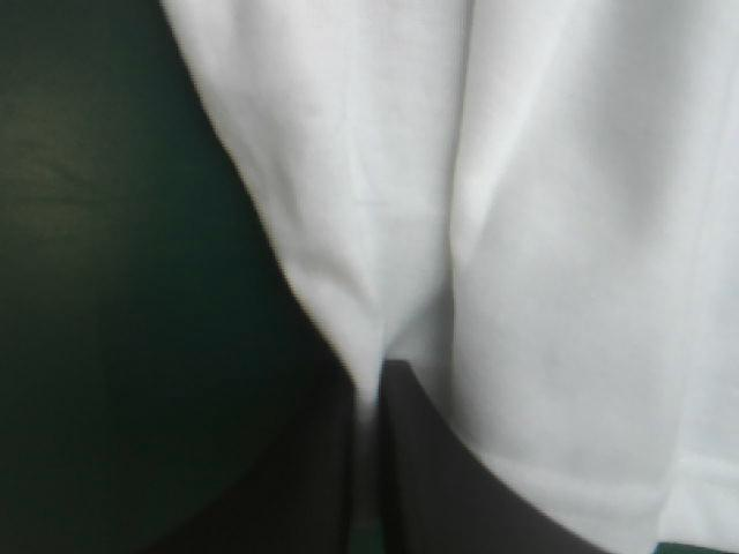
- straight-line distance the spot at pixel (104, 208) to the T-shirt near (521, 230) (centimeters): 8
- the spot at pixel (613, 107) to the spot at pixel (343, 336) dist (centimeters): 7
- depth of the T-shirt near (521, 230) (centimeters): 11
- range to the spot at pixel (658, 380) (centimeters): 12
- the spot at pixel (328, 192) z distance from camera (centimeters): 10
